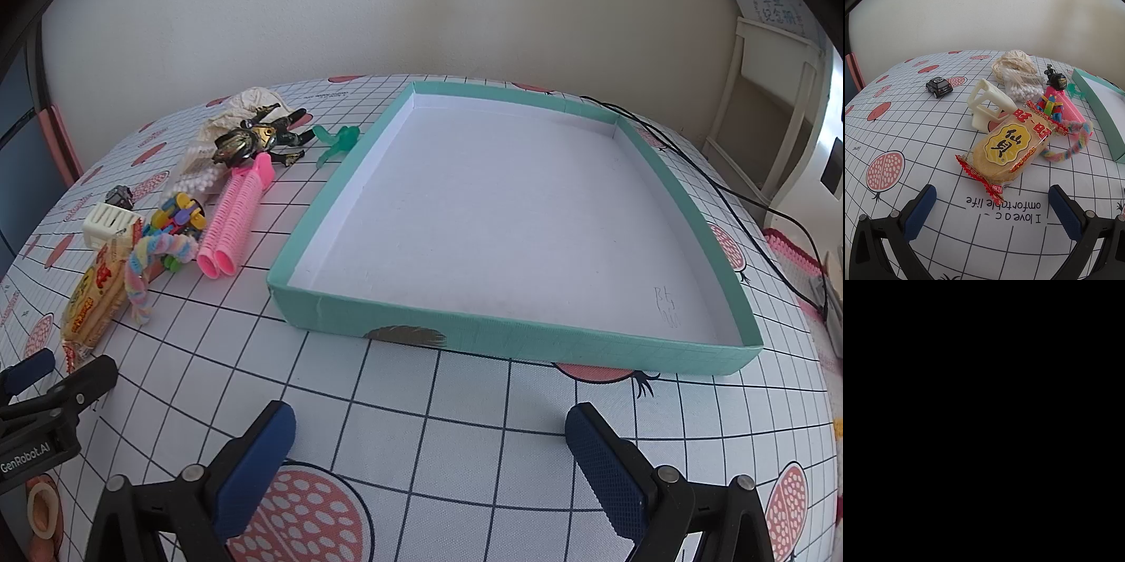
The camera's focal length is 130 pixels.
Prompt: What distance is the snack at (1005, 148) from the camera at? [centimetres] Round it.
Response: 11 cm

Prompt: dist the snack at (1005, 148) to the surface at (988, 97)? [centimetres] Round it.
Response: 6 cm

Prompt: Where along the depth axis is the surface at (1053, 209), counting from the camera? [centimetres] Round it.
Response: 9 cm

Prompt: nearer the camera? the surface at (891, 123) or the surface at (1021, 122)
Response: the surface at (1021, 122)

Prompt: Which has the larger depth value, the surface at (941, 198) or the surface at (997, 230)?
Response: the surface at (941, 198)

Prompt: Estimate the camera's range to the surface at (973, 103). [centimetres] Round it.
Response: 15 cm

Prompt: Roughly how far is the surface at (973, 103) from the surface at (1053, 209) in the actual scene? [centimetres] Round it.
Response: 14 cm

